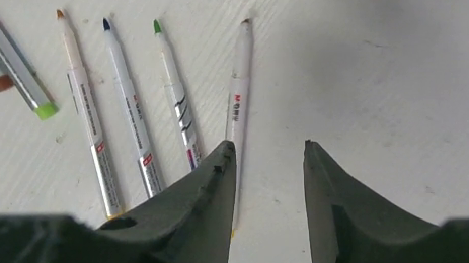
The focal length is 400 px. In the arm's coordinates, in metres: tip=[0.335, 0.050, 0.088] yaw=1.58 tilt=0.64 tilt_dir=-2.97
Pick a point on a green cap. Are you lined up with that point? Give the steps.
Green cap: pixel (46, 110)
Spot straight below the gripper: (288, 101)
Error right in the image ~ -0.143 m
Error up in the image ~ -0.008 m
Image right, in the arm's axes = (cos(yaw), sin(yaw)) = (cos(1.58), sin(1.58)) = (-0.009, 1.000)
Image up, in the arm's axes = (-sin(yaw), cos(yaw)) = (-1.000, -0.009)
Move = error right * image right + error up * image up = -0.143 * (-0.009, 1.000) + (-0.008) * (-1.000, -0.009) = (0.009, -0.143) m
Target = tip + move = (0.335, 0.050) + (0.009, -0.143) = (0.344, -0.093) m
Distance to move = sqrt(0.009**2 + (-0.143)**2) = 0.143 m
Lined up (within 0.02 m)? 0.143 >= 0.02, so no
